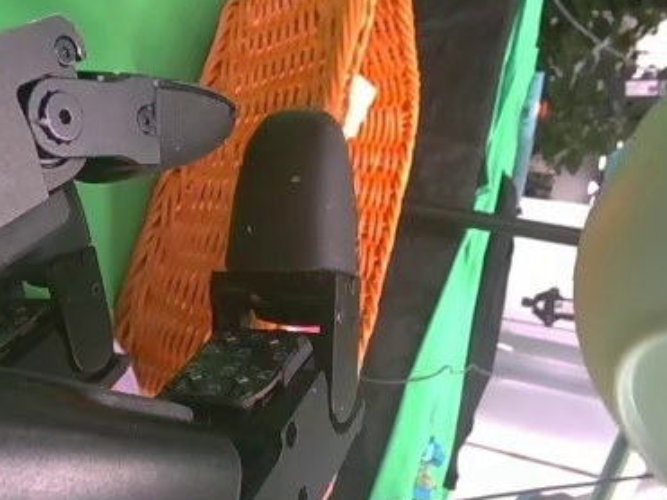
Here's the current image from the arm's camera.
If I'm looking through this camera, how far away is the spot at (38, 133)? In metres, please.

It's 0.085 m away.

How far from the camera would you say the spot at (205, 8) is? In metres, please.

It's about 0.351 m away.

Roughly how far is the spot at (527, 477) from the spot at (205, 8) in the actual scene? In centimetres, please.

Roughly 176.5 cm.

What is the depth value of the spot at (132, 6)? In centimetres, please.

Around 28.8 cm.

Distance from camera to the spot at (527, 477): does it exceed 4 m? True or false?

False

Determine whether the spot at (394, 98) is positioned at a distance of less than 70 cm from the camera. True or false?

True

